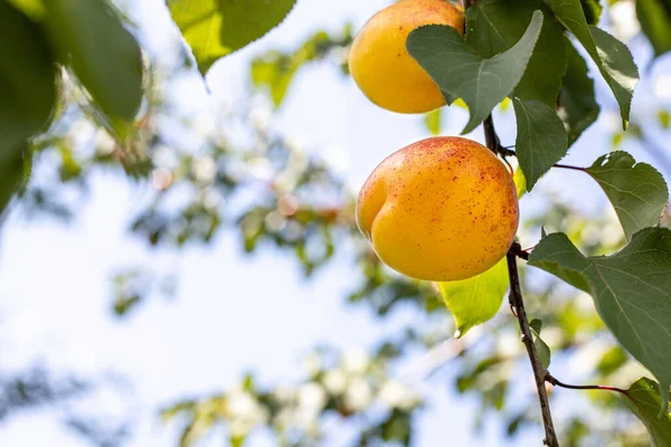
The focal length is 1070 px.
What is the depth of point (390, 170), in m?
0.346
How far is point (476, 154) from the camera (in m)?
0.340
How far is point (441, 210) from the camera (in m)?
0.330
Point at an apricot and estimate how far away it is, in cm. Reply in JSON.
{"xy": [440, 209], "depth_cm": 33.0}
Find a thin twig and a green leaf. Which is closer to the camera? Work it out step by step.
Thin twig: pixel (583, 387), depth ≈ 33.9 cm
Green leaf: pixel (472, 66), depth ≈ 29.3 cm
Comparison: 29.3 < 33.9
Closer: green leaf
